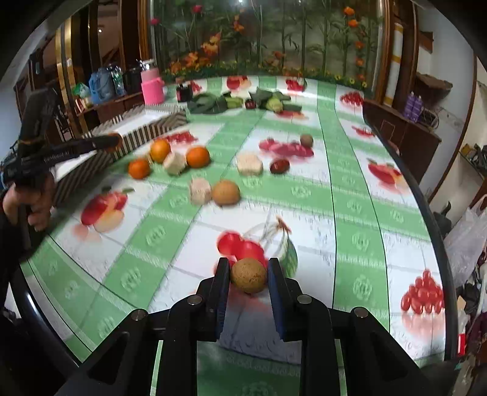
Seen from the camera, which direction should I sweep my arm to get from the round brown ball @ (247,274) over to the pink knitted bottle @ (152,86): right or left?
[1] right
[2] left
2
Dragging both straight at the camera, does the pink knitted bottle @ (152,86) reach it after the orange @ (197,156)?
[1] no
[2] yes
2
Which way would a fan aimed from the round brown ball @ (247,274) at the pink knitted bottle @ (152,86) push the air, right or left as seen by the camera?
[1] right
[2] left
2
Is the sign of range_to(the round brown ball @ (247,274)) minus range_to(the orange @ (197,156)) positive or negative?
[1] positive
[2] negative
2
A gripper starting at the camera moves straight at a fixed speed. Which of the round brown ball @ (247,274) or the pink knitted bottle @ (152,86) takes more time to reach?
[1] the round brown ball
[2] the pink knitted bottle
2
